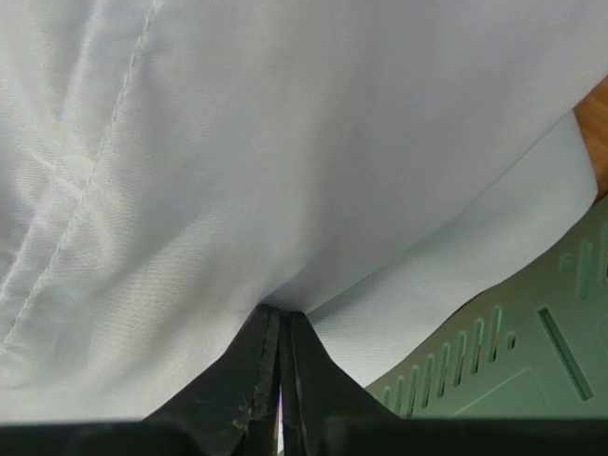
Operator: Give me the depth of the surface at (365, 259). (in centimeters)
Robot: 14.3 cm
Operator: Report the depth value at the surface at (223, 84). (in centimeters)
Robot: 10.9 cm
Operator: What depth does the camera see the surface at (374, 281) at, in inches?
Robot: 6.2 in
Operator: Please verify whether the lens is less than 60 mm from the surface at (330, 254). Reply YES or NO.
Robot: NO
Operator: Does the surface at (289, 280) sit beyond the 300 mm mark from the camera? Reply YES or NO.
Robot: NO
